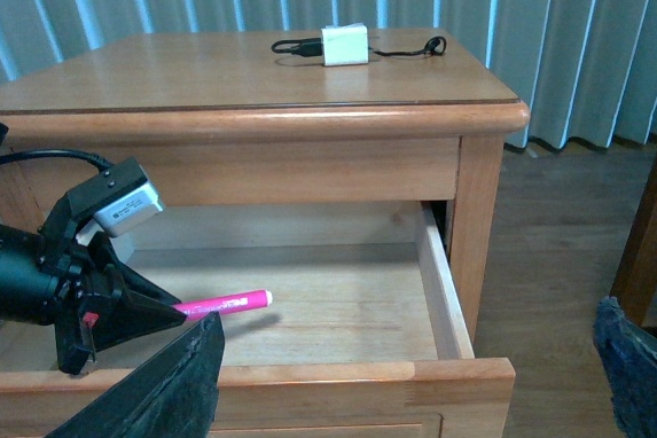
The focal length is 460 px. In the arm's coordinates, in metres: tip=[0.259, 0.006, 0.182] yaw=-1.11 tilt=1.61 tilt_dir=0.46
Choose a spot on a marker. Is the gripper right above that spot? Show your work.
Marker: at (228, 305)
Where the gripper would land: below the image
Offset right in the image ≈ -0.127 m
Offset up in the image ≈ 0.224 m
Image right, in the arm's axes = (cos(yaw), sin(yaw)) = (cos(-1.11), sin(-1.11)) = (0.445, -0.896)
Image up, in the arm's axes = (-sin(yaw), cos(yaw)) = (0.896, 0.445)
Move = offset right · image right + offset up · image up = -0.127 · (0.445, -0.896) + 0.224 · (0.896, 0.445) = (0.144, 0.213) m
New position = tip + move = (0.259, 0.006) + (0.144, 0.213) = (0.403, 0.219) m
Distance to move = √(0.144² + 0.213²) = 0.257 m
Lined up (within 0.02 m)? 0.257 ≥ 0.02, so no
